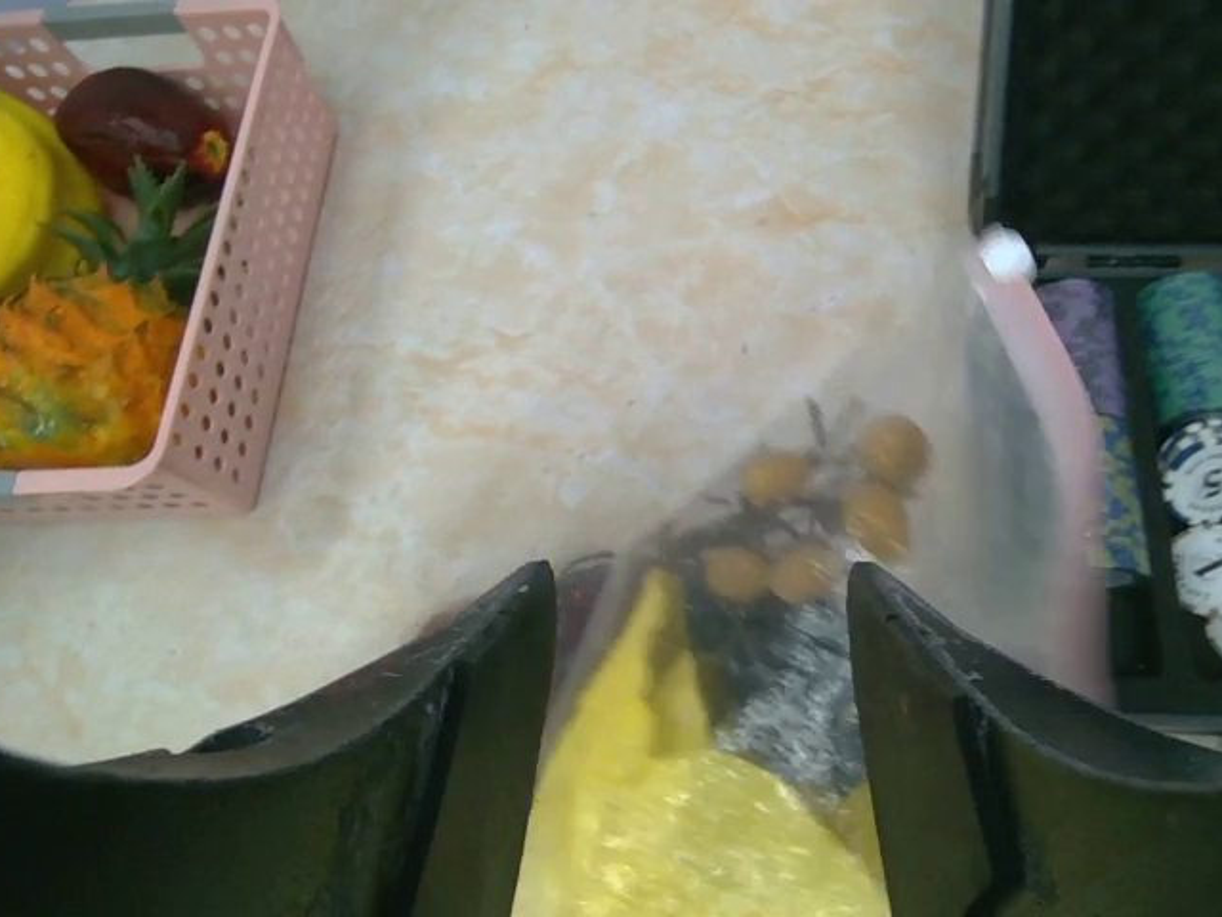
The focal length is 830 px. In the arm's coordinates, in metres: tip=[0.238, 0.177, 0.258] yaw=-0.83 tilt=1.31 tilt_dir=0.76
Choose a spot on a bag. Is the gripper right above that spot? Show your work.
Bag: at (917, 469)
Spot straight below the gripper: (752, 742)
Error right in the image ≈ 0.084 m
Error up in the image ≈ 0.129 m
Image right, in the arm's axes = (cos(yaw), sin(yaw)) = (cos(-0.83), sin(-0.83)) = (0.675, -0.738)
Image up, in the arm's axes = (-sin(yaw), cos(yaw)) = (0.738, 0.675)
Move = error right * image right + error up * image up = 0.084 * (0.675, -0.738) + 0.129 * (0.738, 0.675) = (0.152, 0.025) m
Goal = tip + move = (0.238, 0.177) + (0.152, 0.025) = (0.390, 0.202) m
Distance to move = sqrt(0.152^2 + 0.025^2) = 0.154 m
Lined up (within 0.02 m)? 0.154 >= 0.02, so no
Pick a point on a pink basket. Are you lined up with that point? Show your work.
Pink basket: at (197, 476)
Spot straight below the gripper: (752, 742)
Error right in the image ≈ -0.256 m
Error up in the image ≈ 0.114 m
Image right, in the arm's axes = (cos(yaw), sin(yaw)) = (cos(-0.83), sin(-0.83)) = (0.675, -0.738)
Image up, in the arm's axes = (-sin(yaw), cos(yaw)) = (0.738, 0.675)
Move = error right * image right + error up * image up = -0.256 * (0.675, -0.738) + 0.114 * (0.738, 0.675) = (-0.089, 0.266) m
Goal = tip + move = (0.238, 0.177) + (-0.089, 0.266) = (0.149, 0.443) m
Distance to move = sqrt((-0.089)^2 + 0.266^2) = 0.280 m
Lined up (within 0.02 m)? 0.280 >= 0.02, so no
